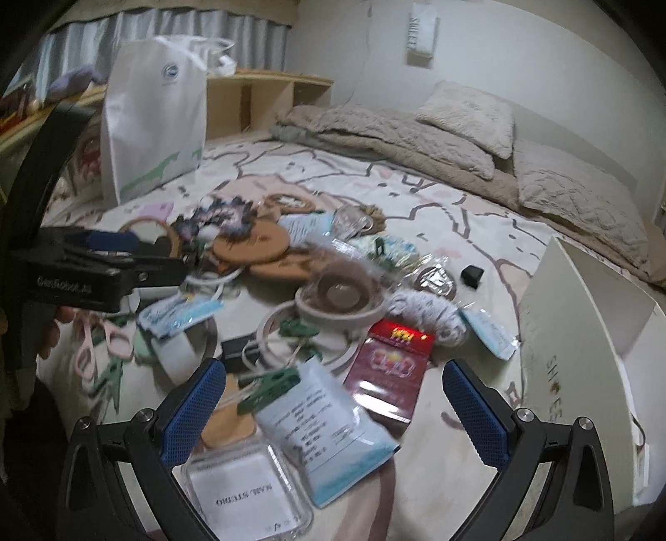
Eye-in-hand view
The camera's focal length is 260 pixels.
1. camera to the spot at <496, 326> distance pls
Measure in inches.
The spot at <496, 326> lies at roughly 9.4 inches from the camera.
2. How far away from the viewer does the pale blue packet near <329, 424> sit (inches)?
The pale blue packet near <329, 424> appears at a camera distance of 5.6 inches.
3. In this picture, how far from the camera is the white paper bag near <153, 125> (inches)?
The white paper bag near <153, 125> appears at a camera distance of 13.6 inches.
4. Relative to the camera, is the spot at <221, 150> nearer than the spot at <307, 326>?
nope
